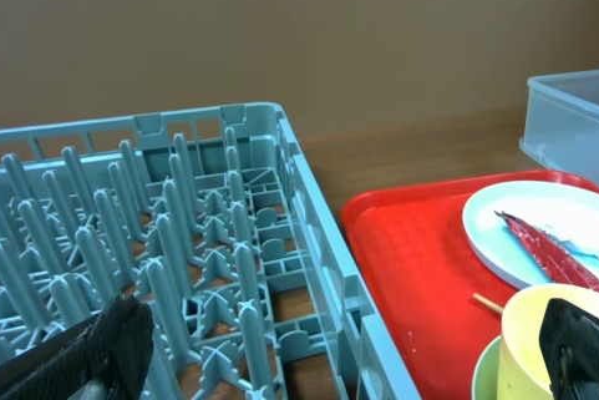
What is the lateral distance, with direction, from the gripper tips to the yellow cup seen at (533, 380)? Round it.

0.08 m to the right.

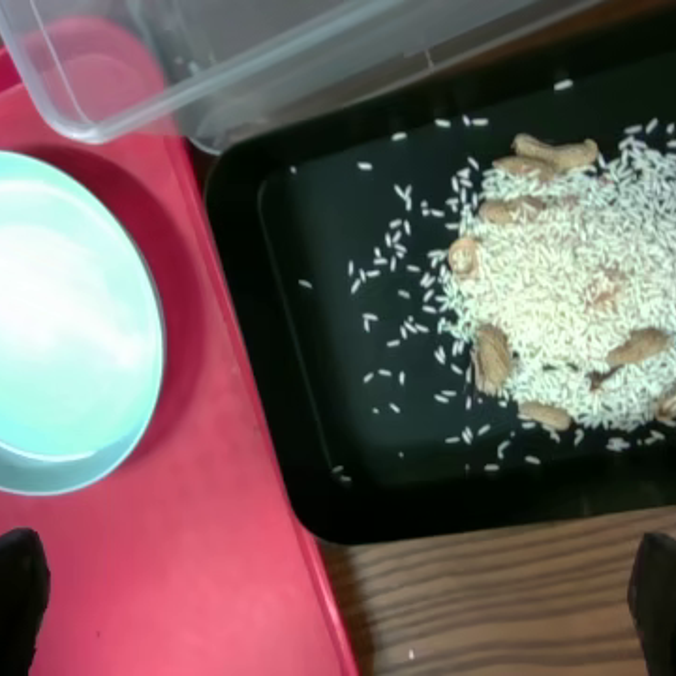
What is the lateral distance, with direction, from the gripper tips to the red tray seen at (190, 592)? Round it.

0.09 m to the left.

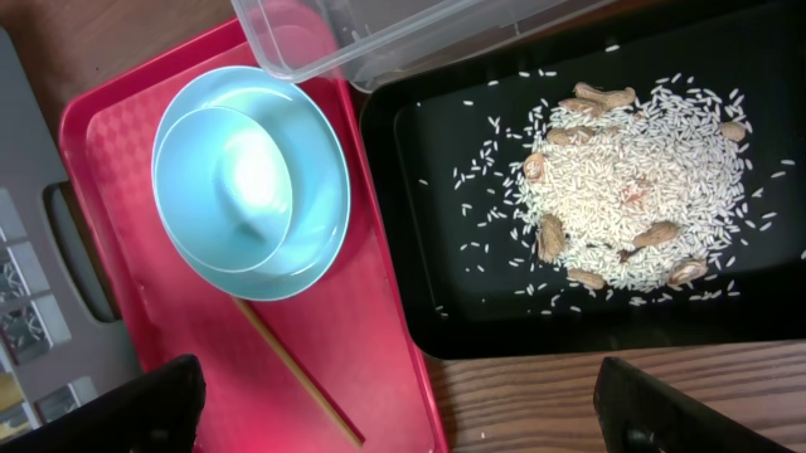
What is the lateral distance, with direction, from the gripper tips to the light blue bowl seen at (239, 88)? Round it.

0.12 m to the left.

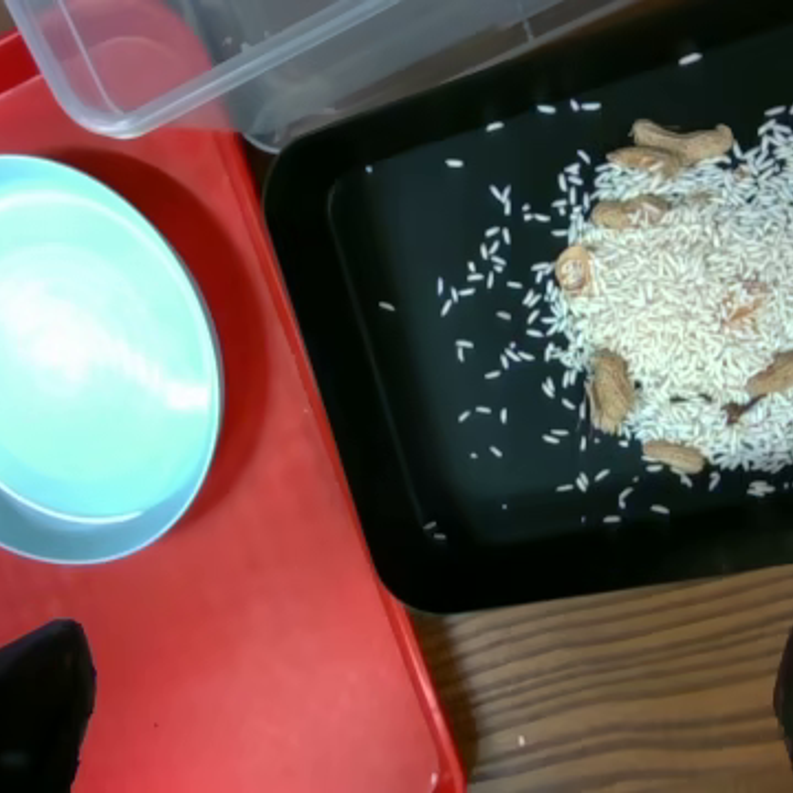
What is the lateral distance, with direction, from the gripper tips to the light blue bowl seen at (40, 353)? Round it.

0.19 m to the left.

